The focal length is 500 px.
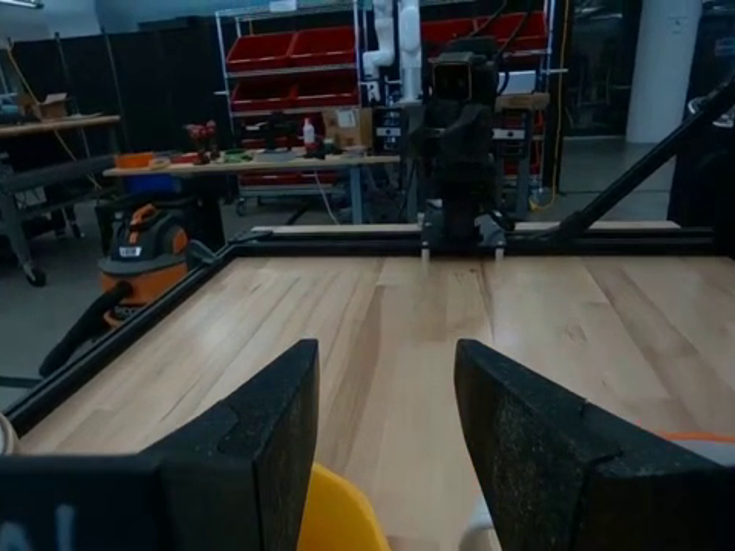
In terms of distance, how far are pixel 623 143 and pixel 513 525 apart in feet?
19.22

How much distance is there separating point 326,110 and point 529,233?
8.864 ft

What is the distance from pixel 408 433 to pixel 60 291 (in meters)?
3.52

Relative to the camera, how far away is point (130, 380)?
1.543 ft

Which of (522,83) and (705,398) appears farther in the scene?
(522,83)

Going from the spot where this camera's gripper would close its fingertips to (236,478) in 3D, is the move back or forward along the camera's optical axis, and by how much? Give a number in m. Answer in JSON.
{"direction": "back", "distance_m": 0.058}

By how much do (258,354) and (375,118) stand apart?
2832 millimetres

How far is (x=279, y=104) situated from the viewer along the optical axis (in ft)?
12.60

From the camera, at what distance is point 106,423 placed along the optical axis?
16.06 inches

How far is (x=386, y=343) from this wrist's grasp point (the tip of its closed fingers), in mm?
408

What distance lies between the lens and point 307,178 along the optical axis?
14.843ft

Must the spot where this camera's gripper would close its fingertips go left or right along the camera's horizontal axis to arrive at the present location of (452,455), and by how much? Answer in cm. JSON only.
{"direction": "right", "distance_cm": 5.4}

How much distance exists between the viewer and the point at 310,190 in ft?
14.67

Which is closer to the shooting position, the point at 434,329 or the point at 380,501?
the point at 380,501

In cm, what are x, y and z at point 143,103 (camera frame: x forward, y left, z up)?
(408.1, 188.0, 144.2)

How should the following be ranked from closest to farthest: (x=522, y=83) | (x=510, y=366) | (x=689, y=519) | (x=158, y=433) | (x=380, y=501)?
1. (x=689, y=519)
2. (x=510, y=366)
3. (x=380, y=501)
4. (x=158, y=433)
5. (x=522, y=83)

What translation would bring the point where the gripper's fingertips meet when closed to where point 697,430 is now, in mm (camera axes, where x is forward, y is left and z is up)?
(257, -235, -94)

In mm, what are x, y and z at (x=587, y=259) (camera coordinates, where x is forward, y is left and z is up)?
(722, -316, 23)

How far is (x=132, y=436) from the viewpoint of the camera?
0.39 metres

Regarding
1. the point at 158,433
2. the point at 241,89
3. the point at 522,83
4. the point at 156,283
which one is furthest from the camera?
the point at 241,89

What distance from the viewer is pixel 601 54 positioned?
4.88m

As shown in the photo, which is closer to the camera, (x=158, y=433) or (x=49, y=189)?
(x=158, y=433)

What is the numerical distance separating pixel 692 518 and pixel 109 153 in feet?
15.45

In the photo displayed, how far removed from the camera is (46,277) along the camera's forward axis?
11.231 feet

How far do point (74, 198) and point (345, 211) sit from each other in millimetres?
2095

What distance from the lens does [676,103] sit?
477.7cm

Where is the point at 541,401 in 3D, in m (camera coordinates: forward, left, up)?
(0.076, -0.026, -0.019)
